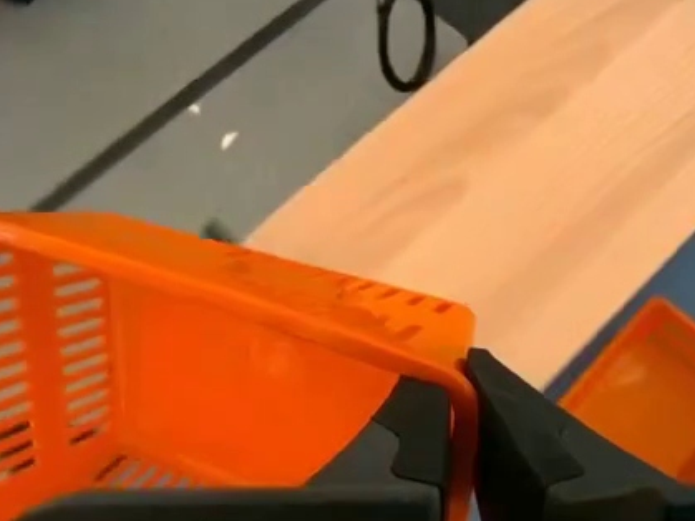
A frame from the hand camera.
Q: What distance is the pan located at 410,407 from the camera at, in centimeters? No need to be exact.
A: This image doesn't seem to have a pan in it.
Q: From the camera, how far is point 583,161, in centimeters? No need to be exact.
A: Looks like 33 cm.
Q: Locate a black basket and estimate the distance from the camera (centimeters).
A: This image doesn't seem to have a black basket in it.
